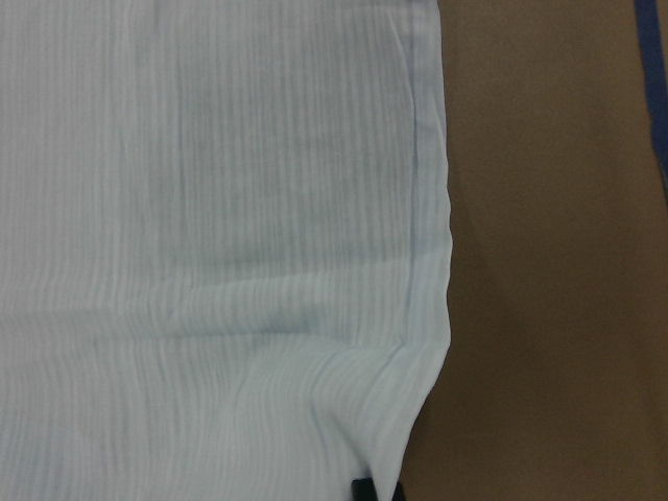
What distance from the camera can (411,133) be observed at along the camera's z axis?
9.12 inches

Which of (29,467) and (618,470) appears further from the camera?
(29,467)

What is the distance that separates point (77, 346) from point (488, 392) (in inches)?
7.85

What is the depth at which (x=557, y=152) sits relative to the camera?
8.79 inches

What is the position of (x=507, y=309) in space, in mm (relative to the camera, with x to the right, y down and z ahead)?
(79, 28, 221)

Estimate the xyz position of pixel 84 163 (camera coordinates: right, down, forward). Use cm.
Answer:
(-13.0, -4.4, 24.9)

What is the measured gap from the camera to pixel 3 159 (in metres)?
0.26

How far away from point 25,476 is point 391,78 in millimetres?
268

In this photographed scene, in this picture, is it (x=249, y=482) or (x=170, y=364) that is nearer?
(x=249, y=482)

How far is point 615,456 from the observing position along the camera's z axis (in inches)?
8.26

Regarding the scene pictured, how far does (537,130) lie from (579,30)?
5.2 centimetres

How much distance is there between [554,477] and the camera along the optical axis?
0.697 ft

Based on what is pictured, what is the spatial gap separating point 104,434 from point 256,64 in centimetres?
19.8

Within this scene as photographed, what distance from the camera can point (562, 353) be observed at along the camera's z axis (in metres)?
0.22

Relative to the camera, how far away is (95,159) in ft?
0.82

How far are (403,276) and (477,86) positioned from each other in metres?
0.10

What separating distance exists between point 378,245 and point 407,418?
0.08 meters

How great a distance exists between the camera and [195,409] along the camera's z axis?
23.2 cm

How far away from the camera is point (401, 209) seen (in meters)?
0.23

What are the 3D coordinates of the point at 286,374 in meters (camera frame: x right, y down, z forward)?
(-0.022, 0.057, 0.218)

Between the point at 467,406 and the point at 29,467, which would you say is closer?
the point at 467,406
